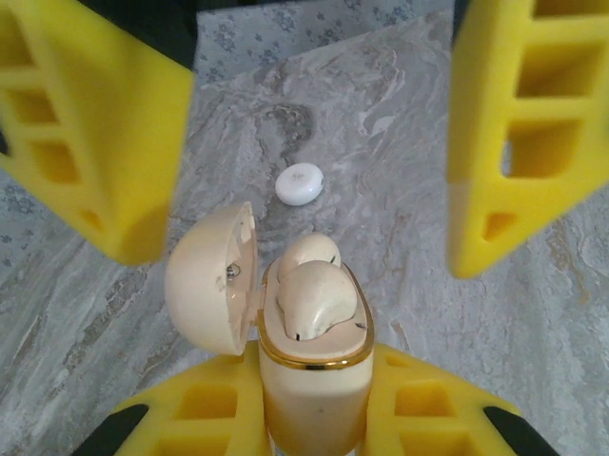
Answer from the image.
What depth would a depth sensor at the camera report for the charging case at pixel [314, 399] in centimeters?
Along the camera's viewing axis, the charging case at pixel [314, 399] is 6.1 cm out.
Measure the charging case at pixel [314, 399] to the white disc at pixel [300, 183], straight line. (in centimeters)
The straight-line distance between the charging case at pixel [314, 399] and the white disc at pixel [300, 183] is 30.7 cm.
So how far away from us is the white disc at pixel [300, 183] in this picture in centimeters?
In camera coordinates, the white disc at pixel [300, 183] has a depth of 36.0 cm.
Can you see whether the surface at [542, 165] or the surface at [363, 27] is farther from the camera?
Checking the surface at [542, 165] against the surface at [363, 27], the farther from the camera turns out to be the surface at [363, 27].
